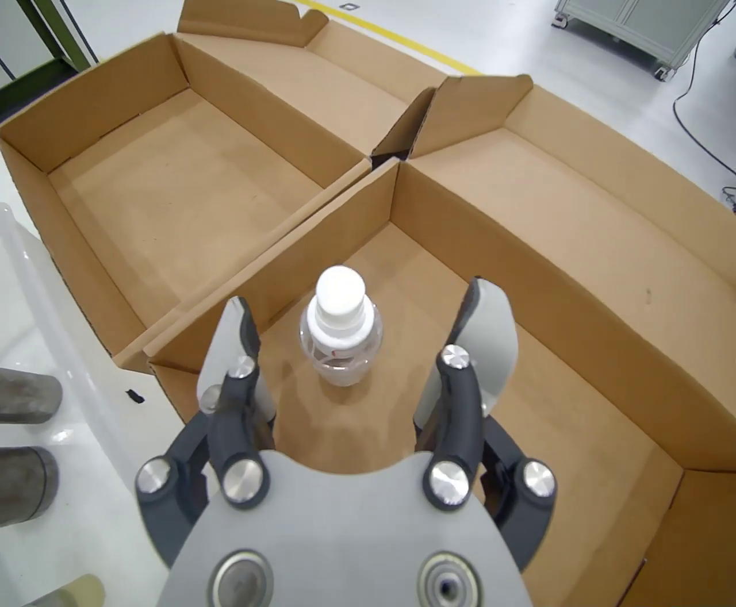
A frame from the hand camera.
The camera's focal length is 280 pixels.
> Give me the range from the camera to the spot at 647,413. Report lengths in centimeters. Format: JSON
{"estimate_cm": 17.6}
> what is distance between the spot at 388,141 and the spot at 574,391
Report lengths in centimeters. Format: JSON
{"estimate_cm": 23.6}
> What's the distance from my viewpoint to the spot at 574,391 in centimeters? Format: JSON
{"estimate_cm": 19.8}
> Along the viewing direction, how far away is the spot at 173,348 in centimeters? Format: JSON
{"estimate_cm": 15.5}
